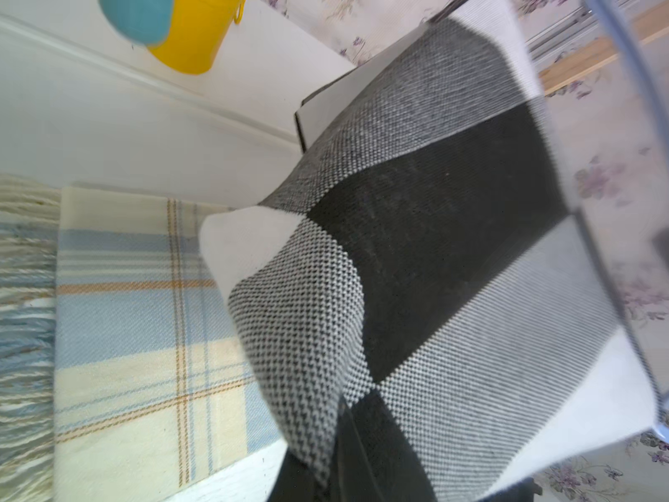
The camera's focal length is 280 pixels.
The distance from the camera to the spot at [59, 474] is 7.7 in.
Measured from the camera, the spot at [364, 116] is 5.0 in away.
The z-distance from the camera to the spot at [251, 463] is 11.7 in.
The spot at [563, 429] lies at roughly 6.4 in from the camera.
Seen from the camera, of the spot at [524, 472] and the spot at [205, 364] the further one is the spot at [205, 364].
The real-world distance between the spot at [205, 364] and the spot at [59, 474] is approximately 4.5 in.
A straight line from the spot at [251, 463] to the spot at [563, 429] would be 11.1 in long.
